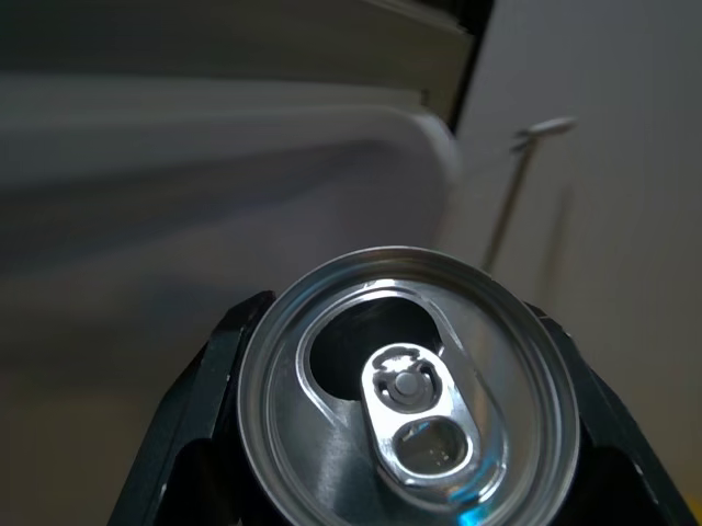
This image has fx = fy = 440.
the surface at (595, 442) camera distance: 64 mm.
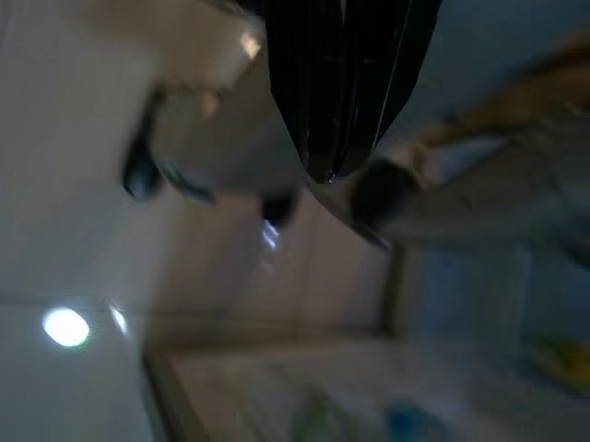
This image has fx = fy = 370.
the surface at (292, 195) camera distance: 707 mm.
